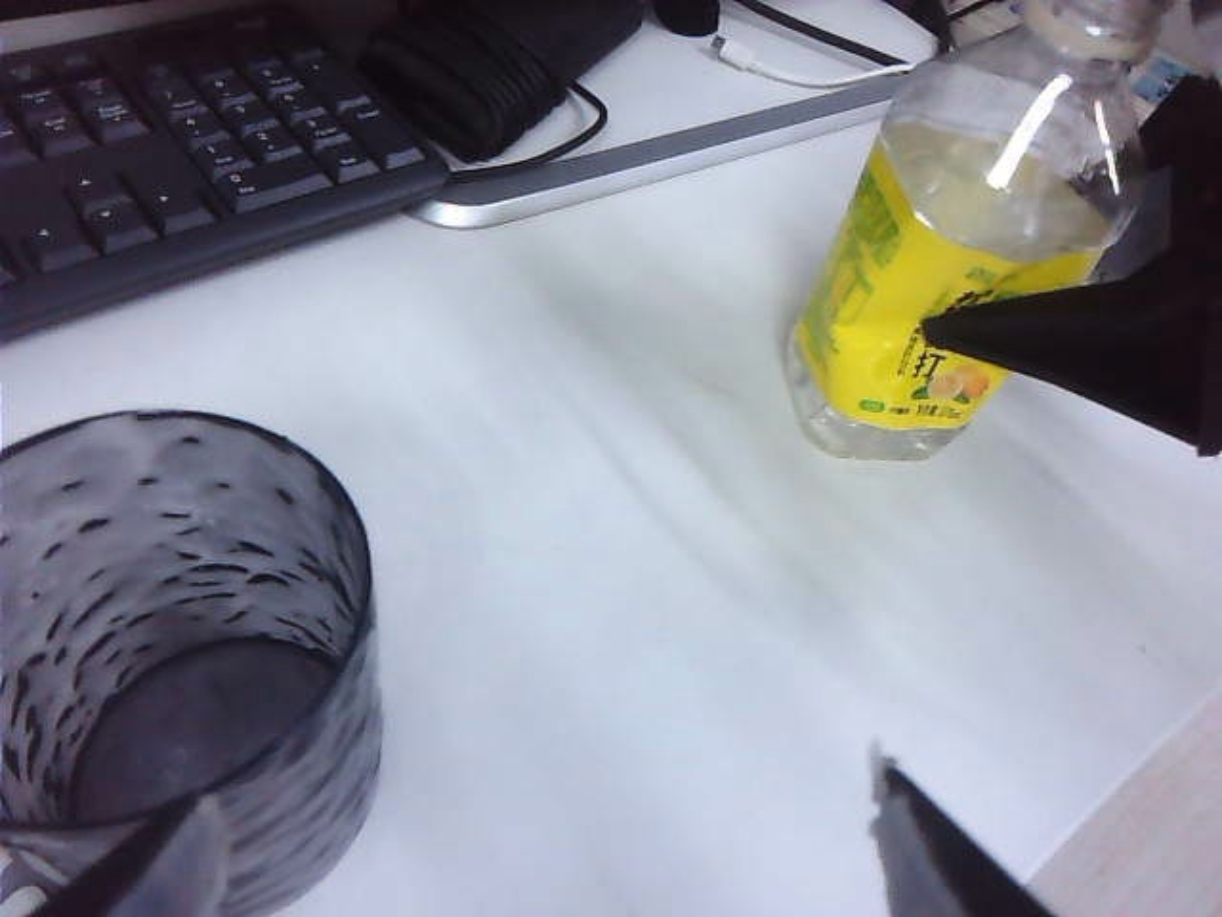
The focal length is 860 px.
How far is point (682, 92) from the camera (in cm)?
44.4
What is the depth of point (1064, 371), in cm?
22.9
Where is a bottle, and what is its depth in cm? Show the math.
Location: (1003, 172)
Edge pixels: (865, 168), (1091, 267)
Span in the image = √((1091 - 865)² + (267 - 168)²) = 247 px
True span ≈ 6.7 cm
Depth = focal length × true span / span in the image = 860 × 6.7 / 247 = 23.3 cm
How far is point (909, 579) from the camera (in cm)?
29.1
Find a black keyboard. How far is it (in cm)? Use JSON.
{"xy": [188, 148], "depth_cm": 32.2}
